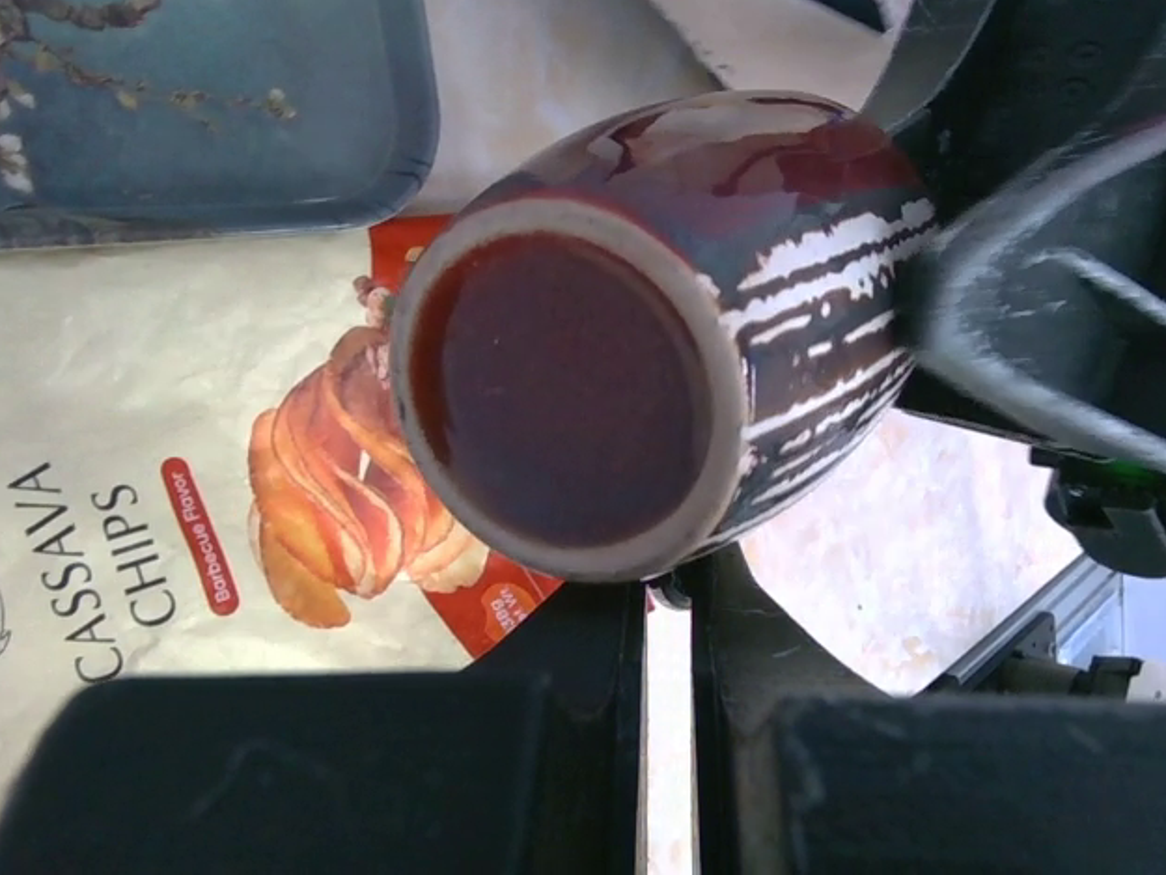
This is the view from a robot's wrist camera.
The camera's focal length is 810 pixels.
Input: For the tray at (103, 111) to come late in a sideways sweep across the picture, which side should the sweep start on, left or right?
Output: right
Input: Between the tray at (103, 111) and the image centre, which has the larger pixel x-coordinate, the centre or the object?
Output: the centre
